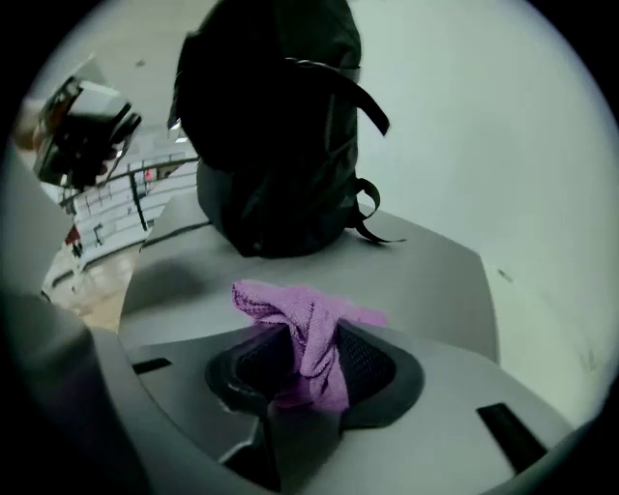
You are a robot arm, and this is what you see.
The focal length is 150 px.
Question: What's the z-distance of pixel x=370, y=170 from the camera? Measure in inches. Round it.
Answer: 23 in, roughly.

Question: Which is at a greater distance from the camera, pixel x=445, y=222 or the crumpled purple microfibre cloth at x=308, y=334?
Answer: Pixel x=445, y=222 is the farther one.

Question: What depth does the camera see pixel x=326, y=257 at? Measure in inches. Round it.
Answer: That's 10 in.

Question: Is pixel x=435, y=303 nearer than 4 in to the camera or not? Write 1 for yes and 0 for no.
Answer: 0

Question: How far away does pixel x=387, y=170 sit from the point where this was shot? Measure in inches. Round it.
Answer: Roughly 21 in.

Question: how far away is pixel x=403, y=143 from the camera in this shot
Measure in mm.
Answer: Somewhere near 441 mm.

